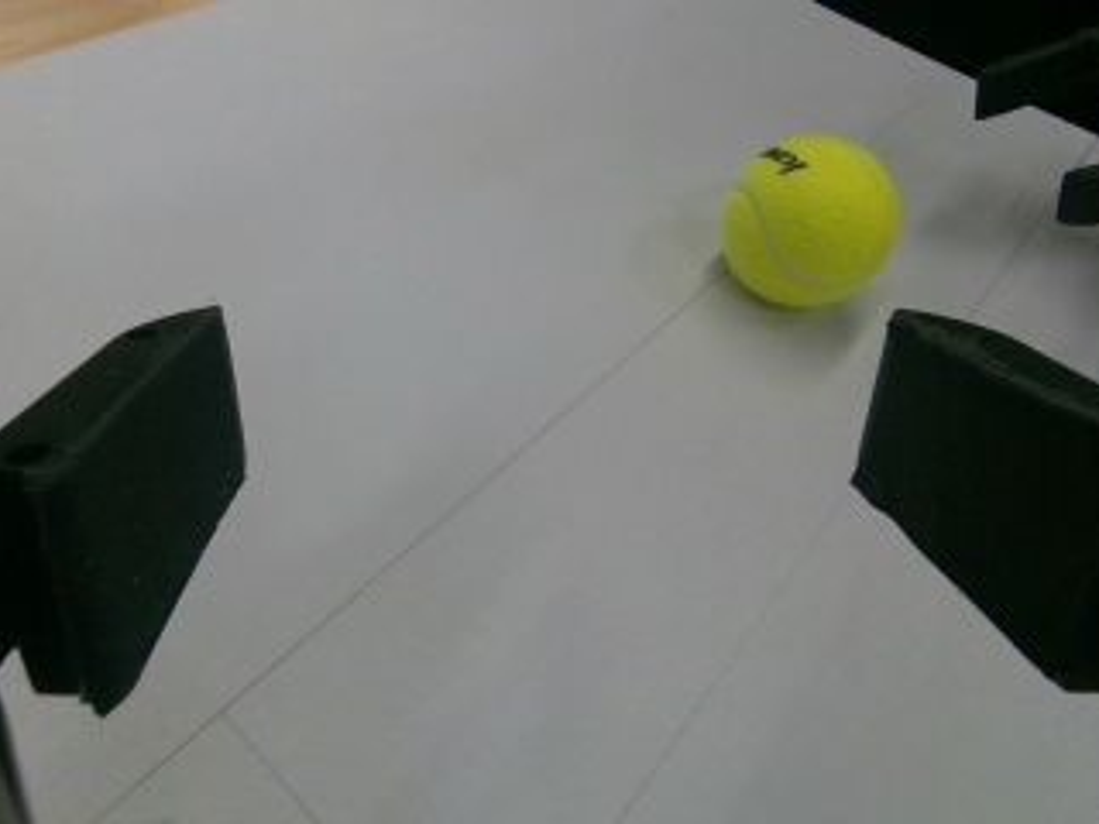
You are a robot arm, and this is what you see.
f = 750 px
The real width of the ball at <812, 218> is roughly 65 mm.
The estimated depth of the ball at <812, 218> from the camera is 270 mm.
